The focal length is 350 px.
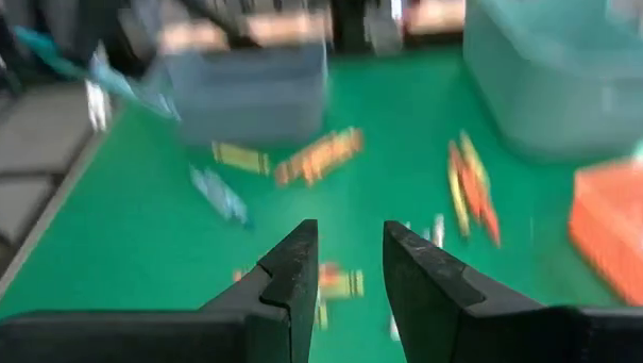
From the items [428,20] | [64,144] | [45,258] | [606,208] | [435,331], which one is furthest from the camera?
[428,20]

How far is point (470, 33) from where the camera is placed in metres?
0.455

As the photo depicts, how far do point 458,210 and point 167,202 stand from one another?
30.2 cm

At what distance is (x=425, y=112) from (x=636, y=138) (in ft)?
0.705

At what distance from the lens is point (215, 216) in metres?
0.357

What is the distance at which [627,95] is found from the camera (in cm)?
29.5

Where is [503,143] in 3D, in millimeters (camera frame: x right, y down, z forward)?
(209, -44, 393)

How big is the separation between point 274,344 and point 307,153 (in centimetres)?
36.8

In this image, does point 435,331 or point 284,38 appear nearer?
point 435,331

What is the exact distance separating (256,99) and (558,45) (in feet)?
1.484

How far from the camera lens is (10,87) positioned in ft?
1.828

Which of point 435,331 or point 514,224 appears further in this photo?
point 514,224

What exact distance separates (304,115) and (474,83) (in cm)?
26.3

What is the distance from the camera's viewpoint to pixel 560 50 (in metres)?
0.497

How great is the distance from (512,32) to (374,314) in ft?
0.954

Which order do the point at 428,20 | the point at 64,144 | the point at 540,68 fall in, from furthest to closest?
the point at 428,20 > the point at 64,144 > the point at 540,68

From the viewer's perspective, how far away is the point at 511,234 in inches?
12.26

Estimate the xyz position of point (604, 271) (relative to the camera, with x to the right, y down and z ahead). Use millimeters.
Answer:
(232, 74, 279)

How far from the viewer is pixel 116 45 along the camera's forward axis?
1.718ft

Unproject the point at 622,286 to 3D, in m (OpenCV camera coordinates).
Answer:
(0.232, 0.081, 0.263)

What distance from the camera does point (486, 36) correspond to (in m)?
0.399

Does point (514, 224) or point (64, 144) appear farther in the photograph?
point (64, 144)

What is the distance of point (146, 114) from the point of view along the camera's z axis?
0.499 meters
